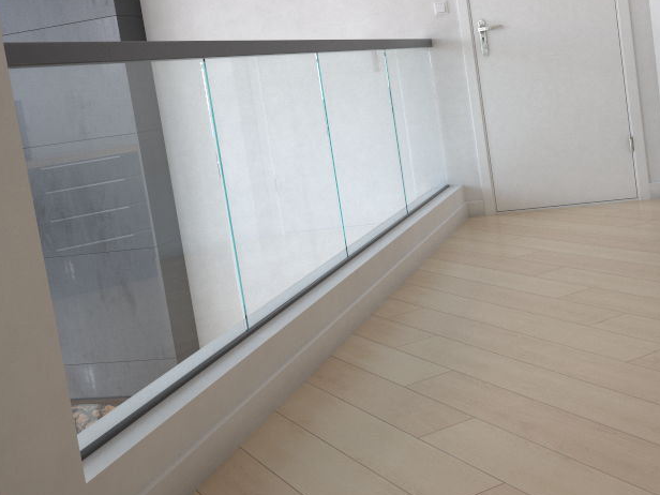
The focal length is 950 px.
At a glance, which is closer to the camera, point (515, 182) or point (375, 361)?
point (375, 361)

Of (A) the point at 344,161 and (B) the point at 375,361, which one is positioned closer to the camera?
(B) the point at 375,361

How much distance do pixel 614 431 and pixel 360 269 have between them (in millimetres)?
1601

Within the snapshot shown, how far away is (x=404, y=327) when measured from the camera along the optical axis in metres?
3.52

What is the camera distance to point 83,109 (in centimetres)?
223

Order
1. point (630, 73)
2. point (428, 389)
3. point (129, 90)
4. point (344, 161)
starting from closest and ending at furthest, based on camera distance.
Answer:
point (129, 90)
point (428, 389)
point (344, 161)
point (630, 73)

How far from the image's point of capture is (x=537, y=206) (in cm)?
561

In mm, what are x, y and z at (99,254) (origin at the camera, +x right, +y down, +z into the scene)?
(-534, 14, 2248)

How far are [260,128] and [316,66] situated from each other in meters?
0.67

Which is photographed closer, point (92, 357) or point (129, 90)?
point (92, 357)

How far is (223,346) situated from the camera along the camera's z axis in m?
2.80

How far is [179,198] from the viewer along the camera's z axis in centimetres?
262

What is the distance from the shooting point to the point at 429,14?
5.57 meters

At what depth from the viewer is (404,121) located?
4.93m

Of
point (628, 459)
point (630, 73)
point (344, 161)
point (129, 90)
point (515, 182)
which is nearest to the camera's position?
point (628, 459)

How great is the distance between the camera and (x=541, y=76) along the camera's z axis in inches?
214

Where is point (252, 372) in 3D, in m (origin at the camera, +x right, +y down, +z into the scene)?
(-0.22, 0.35, 2.75)

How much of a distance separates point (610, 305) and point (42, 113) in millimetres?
2119

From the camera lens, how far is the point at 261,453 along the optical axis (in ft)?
8.30

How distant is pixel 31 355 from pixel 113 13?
174 inches

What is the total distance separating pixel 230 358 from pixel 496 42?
338cm

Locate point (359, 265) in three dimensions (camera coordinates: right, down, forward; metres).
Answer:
(0.12, 0.07, 3.77)

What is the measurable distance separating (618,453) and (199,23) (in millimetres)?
4581
